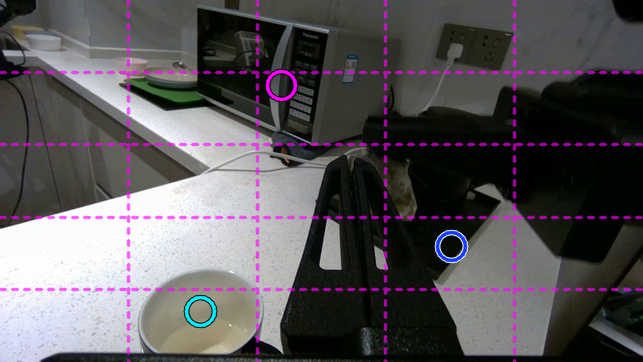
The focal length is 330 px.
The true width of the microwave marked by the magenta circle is 10.4 inches.
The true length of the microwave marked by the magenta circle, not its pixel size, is 21.3 inches.
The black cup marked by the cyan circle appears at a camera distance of 11.8 inches.
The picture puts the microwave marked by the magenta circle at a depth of 29.7 inches.
